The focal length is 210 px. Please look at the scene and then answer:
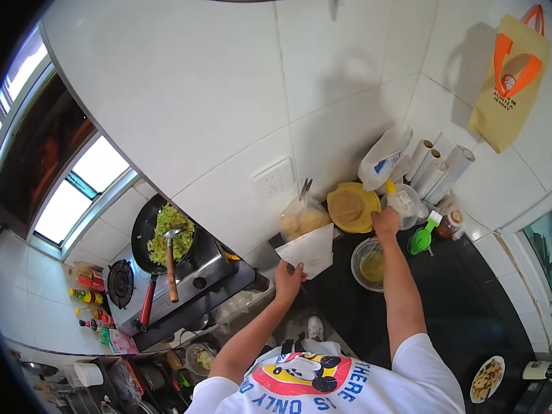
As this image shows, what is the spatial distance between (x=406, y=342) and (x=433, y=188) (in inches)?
21.12

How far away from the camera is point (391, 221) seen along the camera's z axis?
47.5cm

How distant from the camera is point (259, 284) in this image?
1.16 meters

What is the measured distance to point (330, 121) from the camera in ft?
1.37

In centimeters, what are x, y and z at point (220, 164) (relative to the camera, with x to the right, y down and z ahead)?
(-9.3, -6.9, 33.6)

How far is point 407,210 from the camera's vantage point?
55.8cm

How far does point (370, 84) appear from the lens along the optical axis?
368 millimetres

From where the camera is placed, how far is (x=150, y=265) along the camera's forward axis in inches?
27.71

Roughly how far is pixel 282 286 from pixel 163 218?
61.7 centimetres

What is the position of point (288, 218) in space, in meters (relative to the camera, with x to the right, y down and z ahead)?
(0.034, 0.031, 0.575)

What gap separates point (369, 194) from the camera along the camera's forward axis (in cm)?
58.6

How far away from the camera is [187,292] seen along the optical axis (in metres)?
0.75

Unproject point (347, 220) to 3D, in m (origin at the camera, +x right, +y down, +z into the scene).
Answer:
(0.201, 0.037, 0.570)

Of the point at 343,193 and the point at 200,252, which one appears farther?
the point at 200,252

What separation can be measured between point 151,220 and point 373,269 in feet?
2.80

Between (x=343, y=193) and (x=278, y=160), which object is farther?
(x=343, y=193)

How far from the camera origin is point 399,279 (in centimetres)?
36.9

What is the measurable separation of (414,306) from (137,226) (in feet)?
3.17

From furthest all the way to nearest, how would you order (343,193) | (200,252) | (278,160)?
(200,252)
(343,193)
(278,160)

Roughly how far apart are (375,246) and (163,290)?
814 millimetres

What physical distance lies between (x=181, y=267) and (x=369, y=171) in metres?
0.77

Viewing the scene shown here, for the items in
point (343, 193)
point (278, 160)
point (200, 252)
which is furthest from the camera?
point (200, 252)
